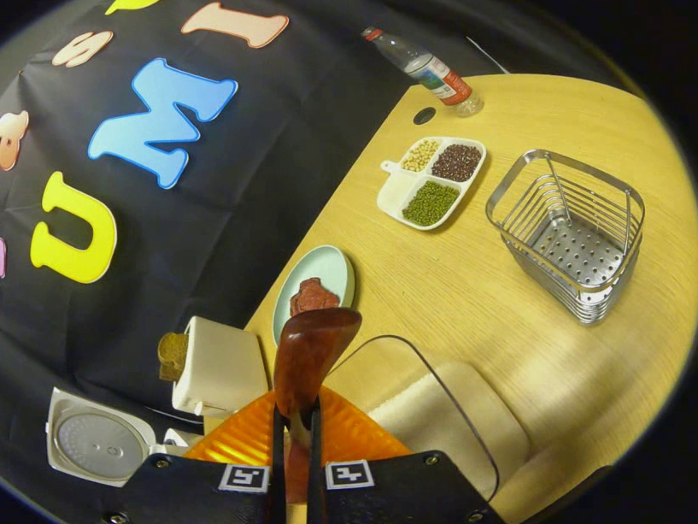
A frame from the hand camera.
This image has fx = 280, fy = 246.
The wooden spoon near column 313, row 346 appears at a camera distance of 9.1 cm.
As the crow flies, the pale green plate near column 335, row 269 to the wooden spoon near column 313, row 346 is 37.8 cm.
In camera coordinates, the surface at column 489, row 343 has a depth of 22.4 cm.
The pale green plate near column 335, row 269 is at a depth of 46.9 cm.
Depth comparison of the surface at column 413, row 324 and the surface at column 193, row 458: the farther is the surface at column 413, row 324.
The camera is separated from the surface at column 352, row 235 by 49.9 cm.
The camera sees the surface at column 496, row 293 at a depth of 24.3 cm.
